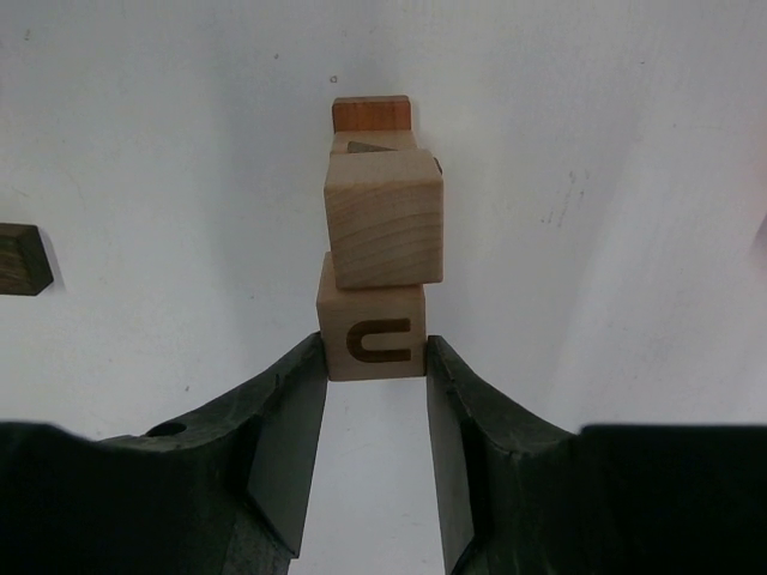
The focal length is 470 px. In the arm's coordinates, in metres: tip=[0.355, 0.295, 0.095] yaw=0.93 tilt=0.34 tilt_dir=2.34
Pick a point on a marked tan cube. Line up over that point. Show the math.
Marked tan cube: at (374, 328)
Spot straight below the gripper: (376, 343)
Error right in the picture ≈ -0.001 m
Error up in the picture ≈ 0.013 m
Picture right, in the arm's axes = (cos(yaw), sin(yaw)) = (cos(0.93), sin(0.93)) = (0.598, 0.802)
Picture up, in the arm's axes = (-sin(yaw), cos(yaw)) = (-0.802, 0.598)
Move = error right * picture right + error up * picture up = -0.001 * (0.598, 0.802) + 0.013 * (-0.802, 0.598) = (-0.011, 0.007) m
Goal = tip + move = (0.355, 0.295) + (-0.011, 0.007) = (0.344, 0.302) m
Distance to move = sqrt((-0.011)^2 + 0.007^2) = 0.013 m
Lined up before the move (within 0.02 m)? 0.013 < 0.02, so yes
